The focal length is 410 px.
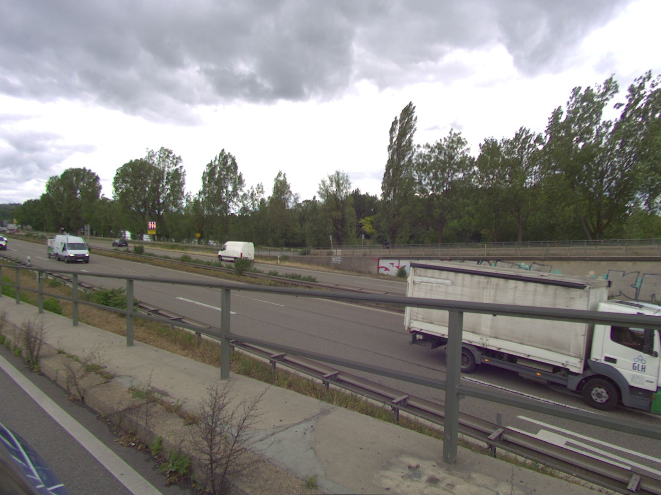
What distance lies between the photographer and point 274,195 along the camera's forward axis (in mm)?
73918

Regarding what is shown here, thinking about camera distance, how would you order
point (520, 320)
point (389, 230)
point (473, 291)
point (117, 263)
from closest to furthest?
point (520, 320) → point (473, 291) → point (117, 263) → point (389, 230)

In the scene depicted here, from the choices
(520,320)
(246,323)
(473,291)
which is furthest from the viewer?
(246,323)

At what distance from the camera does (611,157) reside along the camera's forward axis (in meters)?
35.8

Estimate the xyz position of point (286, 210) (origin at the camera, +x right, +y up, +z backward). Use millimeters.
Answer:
(-7753, 6455, -74217)

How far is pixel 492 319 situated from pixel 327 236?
2329 inches

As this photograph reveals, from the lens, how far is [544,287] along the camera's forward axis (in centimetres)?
1156

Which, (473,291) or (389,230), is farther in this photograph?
(389,230)

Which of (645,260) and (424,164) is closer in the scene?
(645,260)

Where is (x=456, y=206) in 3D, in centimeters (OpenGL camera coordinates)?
(1298, 410, -4196)

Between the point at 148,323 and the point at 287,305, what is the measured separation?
8.26m

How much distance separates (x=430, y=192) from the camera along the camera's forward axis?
4989cm

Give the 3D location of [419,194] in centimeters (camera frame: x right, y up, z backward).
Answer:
(992, 576, -4559)

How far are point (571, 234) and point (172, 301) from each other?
40974 mm

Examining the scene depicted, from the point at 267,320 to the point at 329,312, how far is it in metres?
3.86

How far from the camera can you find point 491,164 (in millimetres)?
39170

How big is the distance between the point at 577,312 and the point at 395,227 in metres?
46.8

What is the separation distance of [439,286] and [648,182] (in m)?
34.7

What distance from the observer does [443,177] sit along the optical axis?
45.4 m

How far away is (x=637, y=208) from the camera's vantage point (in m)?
35.4

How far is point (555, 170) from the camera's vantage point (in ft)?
142

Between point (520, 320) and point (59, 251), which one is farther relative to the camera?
point (59, 251)

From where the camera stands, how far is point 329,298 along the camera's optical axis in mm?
25743
